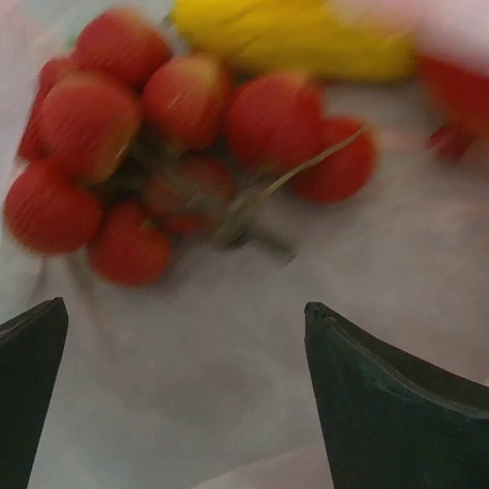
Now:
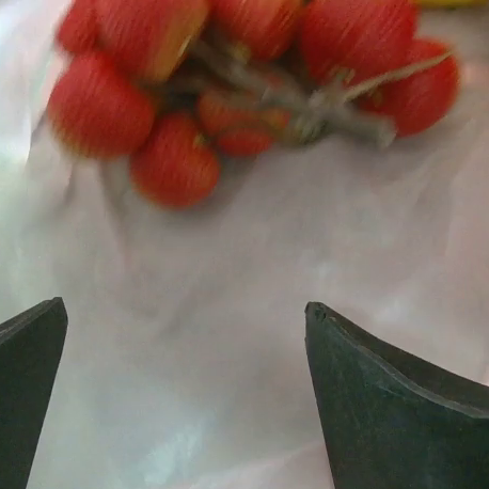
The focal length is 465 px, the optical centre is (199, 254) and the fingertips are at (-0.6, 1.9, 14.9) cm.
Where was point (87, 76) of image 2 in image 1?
[36, 181]
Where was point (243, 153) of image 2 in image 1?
[189, 235]
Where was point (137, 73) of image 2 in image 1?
[81, 176]
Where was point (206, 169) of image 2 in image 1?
[157, 247]
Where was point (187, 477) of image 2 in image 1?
out of view
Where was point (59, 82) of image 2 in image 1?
[13, 188]
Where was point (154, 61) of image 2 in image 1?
[96, 164]
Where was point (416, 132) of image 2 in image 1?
[344, 199]
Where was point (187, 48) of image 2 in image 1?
[125, 150]
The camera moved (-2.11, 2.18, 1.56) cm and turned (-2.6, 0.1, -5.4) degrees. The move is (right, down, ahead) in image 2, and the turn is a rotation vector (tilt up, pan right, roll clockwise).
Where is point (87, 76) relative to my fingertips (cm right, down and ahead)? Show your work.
Same point in image 1: (36, 181)
Lens distortion: small
Without the rotation = (36, 181) rotated by (2.6, -0.1, 5.4) degrees = (42, 144)
Disparity in y = 144 - 76 = 68 px
Pixels from centre = 144 - 254 = -110 px
Depth = (focal length * move down - pixels from centre * move ahead) / disparity = (465 * 2.18 - (-110) * 1.56) / 68 = (1013.7 - (-171.6)) / 68 = 1185.3 / 68 = 17.4 cm
Right of the camera = (x - centre x) * depth / focal length = (87 - 199) * 17.4 / 465 = -4.2 cm
Down from the camera = (y - centre y) * depth / focal length = (76 - 254) * 17.4 / 465 = -6.7 cm
Offset = (right, down, depth) - fingertips = (-4.2, -6.7, 17.4) - (-0.6, 1.9, 14.9) = (-3.6, -8.6, 2.5) cm
Between the fingers? no
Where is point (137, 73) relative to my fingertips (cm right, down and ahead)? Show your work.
Same point in image 1: (81, 176)
Lens distortion: small
Without the rotation = (81, 176) rotated by (2.6, -0.1, 5.4) degrees = (88, 143)
Disparity in y = 143 - 73 = 70 px
Pixels from centre = 143 - 254 = -111 px
Depth = (focal length * move down - pixels from centre * move ahead) / disparity = (465 * 2.18 - (-111) * 1.56) / 70 = (1013.7 - (-173.16)) / 70 = 1186.86 / 70 = 17.0 cm
Right of the camera = (x - centre x) * depth / focal length = (137 - 199) * 17.0 / 465 = -2.3 cm
Down from the camera = (y - centre y) * depth / focal length = (73 - 254) * 17.0 / 465 = -6.6 cm
Offset = (right, down, depth) - fingertips = (-2.3, -6.6, 17.0) - (-0.6, 1.9, 14.9) = (-1.7, -8.5, 2.1) cm
Between the fingers? no
